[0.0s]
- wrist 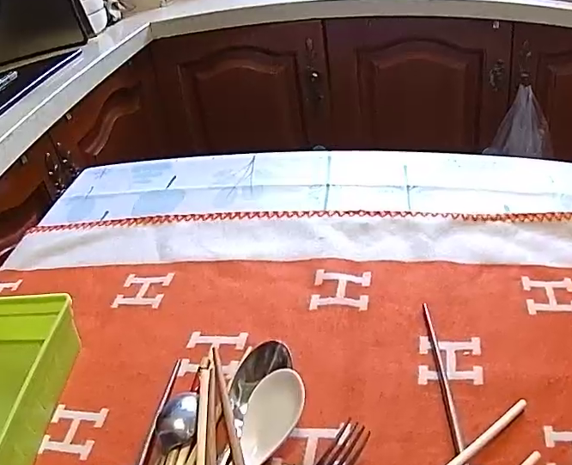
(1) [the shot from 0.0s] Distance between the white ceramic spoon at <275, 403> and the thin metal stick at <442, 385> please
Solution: 0.114 m
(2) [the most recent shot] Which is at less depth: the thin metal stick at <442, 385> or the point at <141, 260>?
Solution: the thin metal stick at <442, 385>
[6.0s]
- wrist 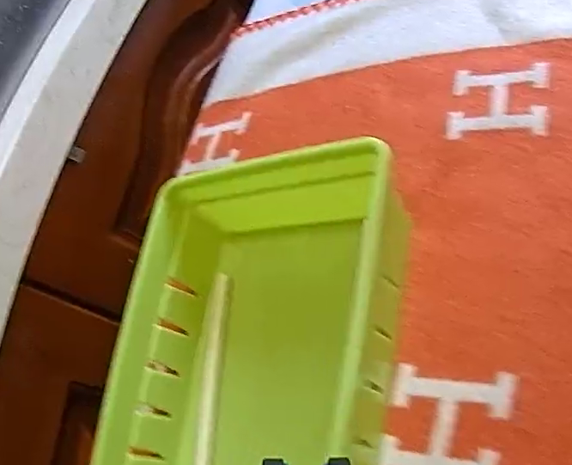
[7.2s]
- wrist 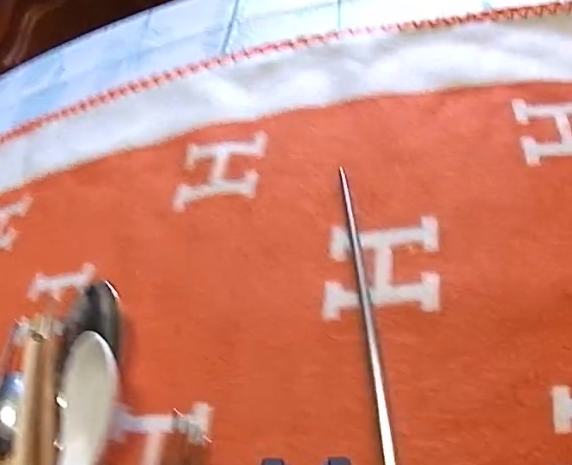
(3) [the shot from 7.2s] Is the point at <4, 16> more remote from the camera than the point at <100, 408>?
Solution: yes
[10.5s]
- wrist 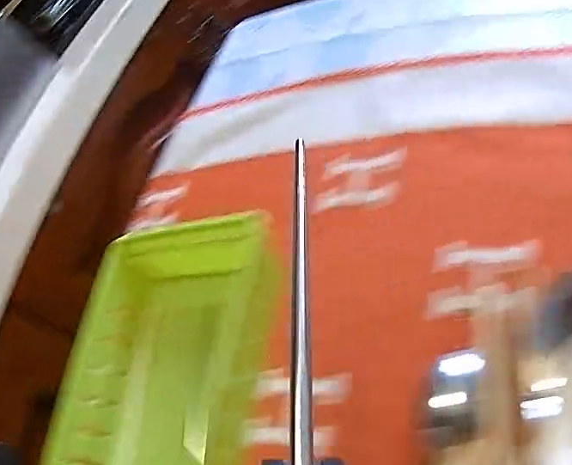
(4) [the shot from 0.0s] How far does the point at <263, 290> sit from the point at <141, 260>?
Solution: 0.136 m
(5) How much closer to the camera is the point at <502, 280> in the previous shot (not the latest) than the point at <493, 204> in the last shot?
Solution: 0.086 m
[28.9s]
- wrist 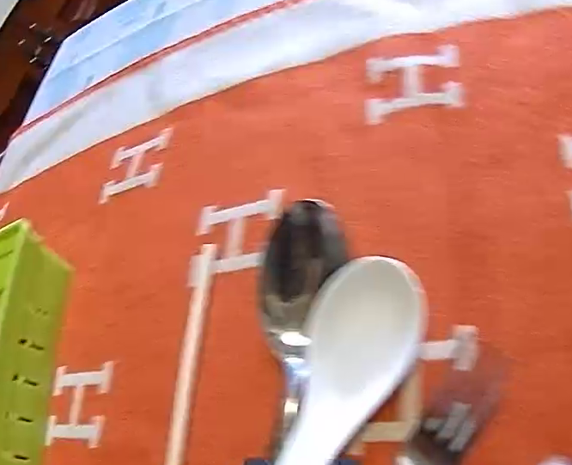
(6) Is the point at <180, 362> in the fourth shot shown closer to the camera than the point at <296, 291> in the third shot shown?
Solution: no
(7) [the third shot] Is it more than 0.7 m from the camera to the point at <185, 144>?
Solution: no
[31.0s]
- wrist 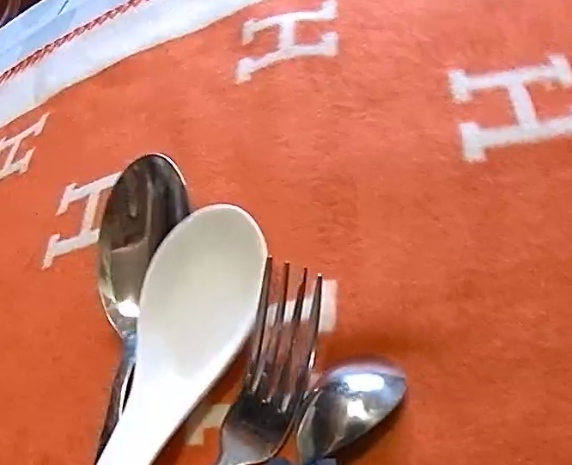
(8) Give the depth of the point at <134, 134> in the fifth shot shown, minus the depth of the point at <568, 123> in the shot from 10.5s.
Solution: 0.060 m
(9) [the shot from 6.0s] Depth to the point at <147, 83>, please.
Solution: 0.402 m
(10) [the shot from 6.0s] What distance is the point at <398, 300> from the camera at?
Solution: 0.203 m
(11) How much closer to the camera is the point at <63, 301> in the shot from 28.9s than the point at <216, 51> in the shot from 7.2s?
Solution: 0.076 m
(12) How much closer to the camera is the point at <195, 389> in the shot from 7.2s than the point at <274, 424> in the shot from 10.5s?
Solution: 0.062 m
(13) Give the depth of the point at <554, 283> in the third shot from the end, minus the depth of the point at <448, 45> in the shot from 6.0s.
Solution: -0.047 m
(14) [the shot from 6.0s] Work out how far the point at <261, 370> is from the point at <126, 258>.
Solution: 0.191 m
